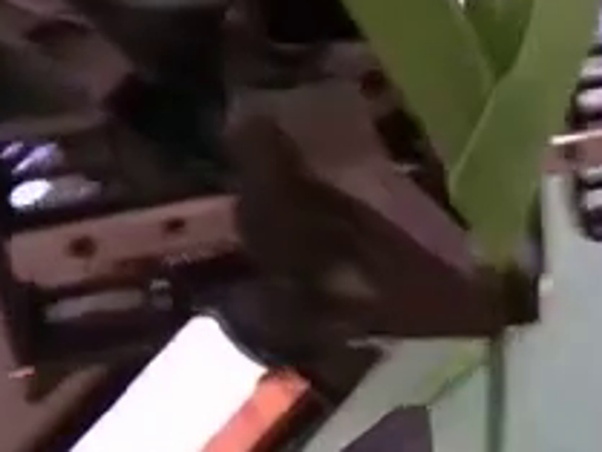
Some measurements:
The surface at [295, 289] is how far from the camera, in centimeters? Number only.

21.1

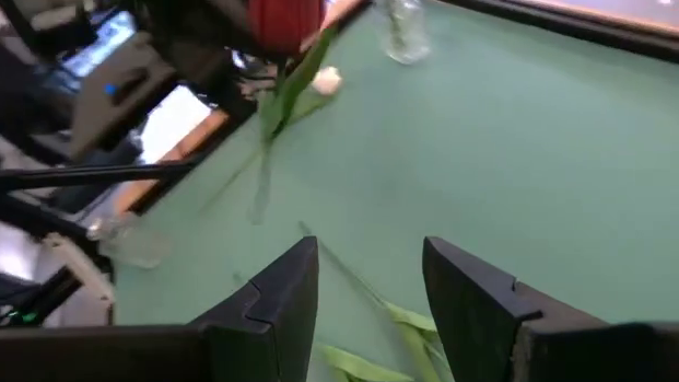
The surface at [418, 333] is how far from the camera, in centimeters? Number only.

30.7

